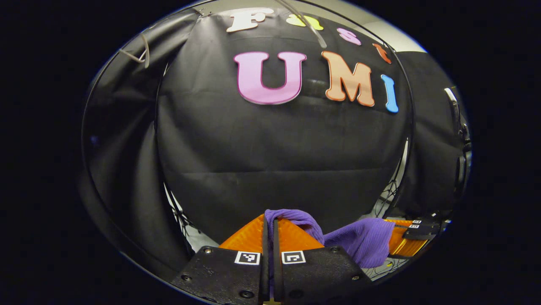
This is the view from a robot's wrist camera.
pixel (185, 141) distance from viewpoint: 43.0cm.
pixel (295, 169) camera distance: 50.6cm.
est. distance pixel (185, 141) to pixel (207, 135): 9.3cm.
